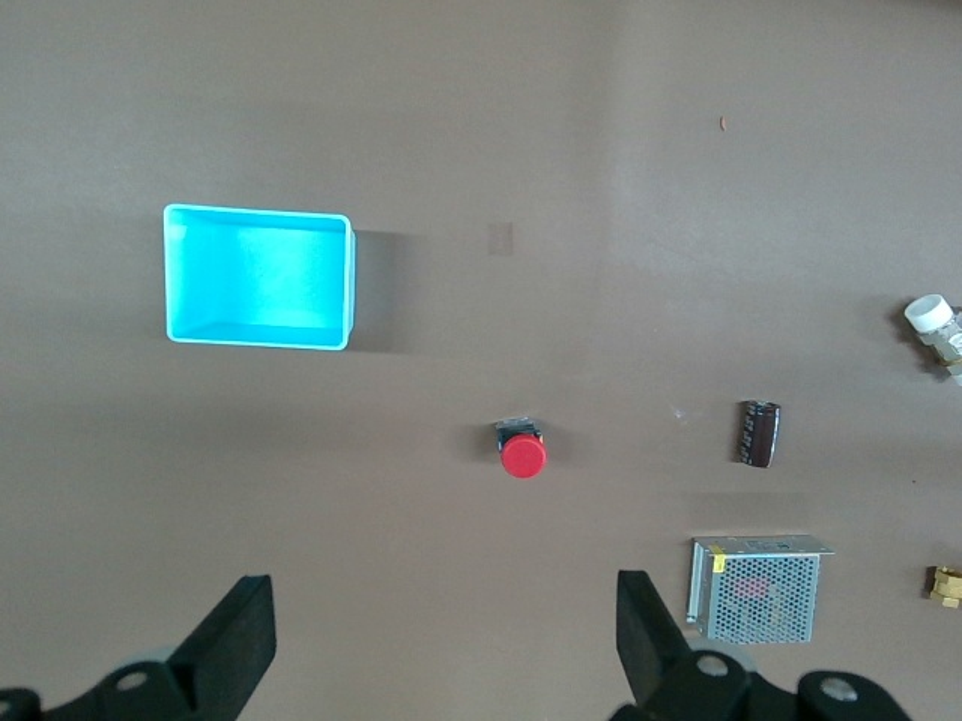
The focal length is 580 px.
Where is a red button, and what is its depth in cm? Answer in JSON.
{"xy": [522, 454], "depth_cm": 50.3}
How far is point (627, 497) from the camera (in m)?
0.594
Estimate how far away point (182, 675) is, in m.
0.111
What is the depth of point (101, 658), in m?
0.590
